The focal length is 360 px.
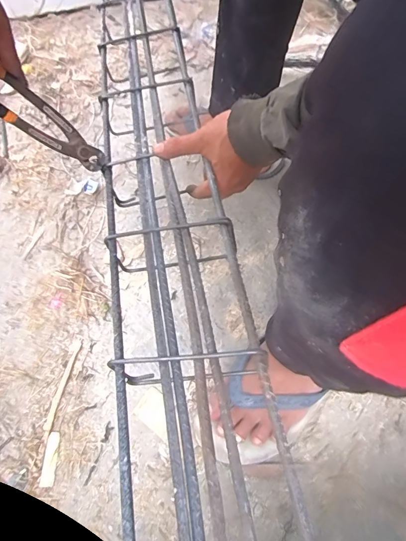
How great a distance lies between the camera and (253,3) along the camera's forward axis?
0.48 m

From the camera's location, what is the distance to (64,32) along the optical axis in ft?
3.69

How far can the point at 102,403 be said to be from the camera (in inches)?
19.90

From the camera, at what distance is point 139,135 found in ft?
1.61

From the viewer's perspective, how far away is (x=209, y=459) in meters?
0.27

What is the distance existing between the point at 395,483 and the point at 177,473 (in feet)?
1.04

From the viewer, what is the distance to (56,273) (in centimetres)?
59.3

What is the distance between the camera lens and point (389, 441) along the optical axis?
45.2 cm

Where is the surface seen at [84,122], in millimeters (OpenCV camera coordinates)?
(-273, -341, 835)

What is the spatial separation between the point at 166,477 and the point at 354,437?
24.1cm

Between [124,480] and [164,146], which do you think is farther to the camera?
[164,146]

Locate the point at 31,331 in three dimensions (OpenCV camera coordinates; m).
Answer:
(-0.271, 0.096, 0.572)

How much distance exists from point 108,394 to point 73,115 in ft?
2.16

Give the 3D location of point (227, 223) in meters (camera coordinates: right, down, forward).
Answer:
(0.025, -0.050, 0.383)

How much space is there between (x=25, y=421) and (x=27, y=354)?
0.323 feet

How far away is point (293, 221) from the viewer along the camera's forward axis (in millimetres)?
111

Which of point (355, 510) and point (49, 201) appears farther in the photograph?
point (49, 201)

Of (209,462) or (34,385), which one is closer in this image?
(209,462)

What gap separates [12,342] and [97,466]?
238 mm

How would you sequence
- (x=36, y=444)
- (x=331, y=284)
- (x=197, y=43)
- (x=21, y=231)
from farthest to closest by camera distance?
(x=197, y=43) → (x=21, y=231) → (x=36, y=444) → (x=331, y=284)

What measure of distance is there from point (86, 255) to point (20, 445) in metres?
0.31

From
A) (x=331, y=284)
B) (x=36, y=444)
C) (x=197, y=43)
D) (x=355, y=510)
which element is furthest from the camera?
(x=197, y=43)

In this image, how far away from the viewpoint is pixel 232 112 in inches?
16.20
